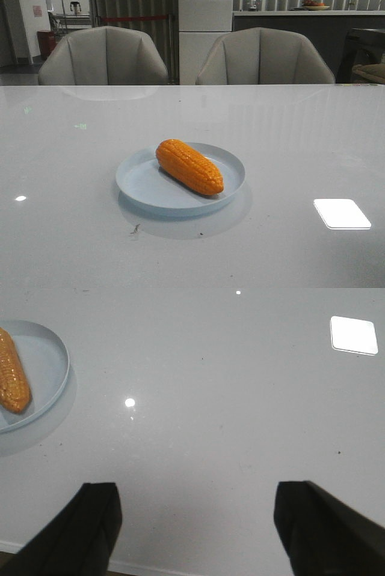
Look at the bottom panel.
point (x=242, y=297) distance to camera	50.3 centimetres
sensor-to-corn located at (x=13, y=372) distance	36.8 centimetres
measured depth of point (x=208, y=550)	31.3 centimetres
